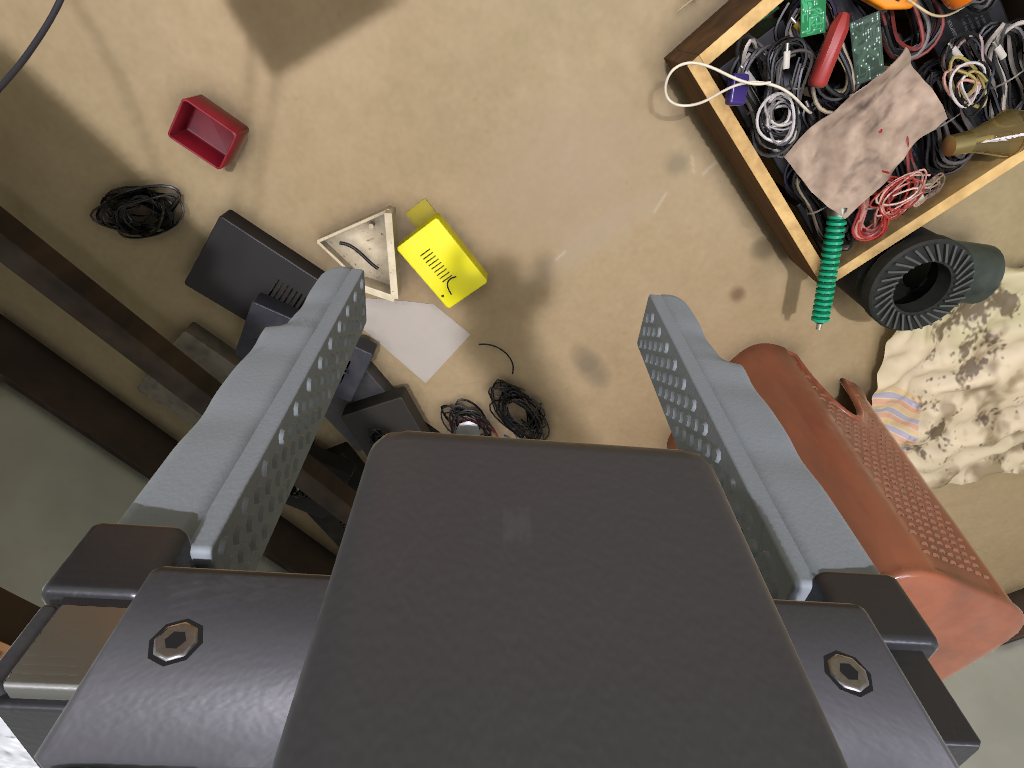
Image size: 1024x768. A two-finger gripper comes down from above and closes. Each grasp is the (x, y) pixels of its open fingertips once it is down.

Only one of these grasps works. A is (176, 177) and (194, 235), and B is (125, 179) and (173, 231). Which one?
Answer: B

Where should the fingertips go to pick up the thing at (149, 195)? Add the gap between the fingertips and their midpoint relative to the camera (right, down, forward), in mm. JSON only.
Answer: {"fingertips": [[127, 179], [153, 239]], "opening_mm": 90, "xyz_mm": [-563, -264, 865]}

